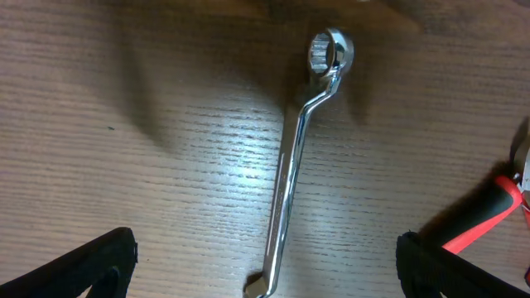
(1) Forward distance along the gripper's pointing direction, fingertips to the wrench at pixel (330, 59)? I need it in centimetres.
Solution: 3.3 centimetres
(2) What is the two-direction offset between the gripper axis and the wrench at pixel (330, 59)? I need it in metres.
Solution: right by 0.024 metres / up by 0.059 metres
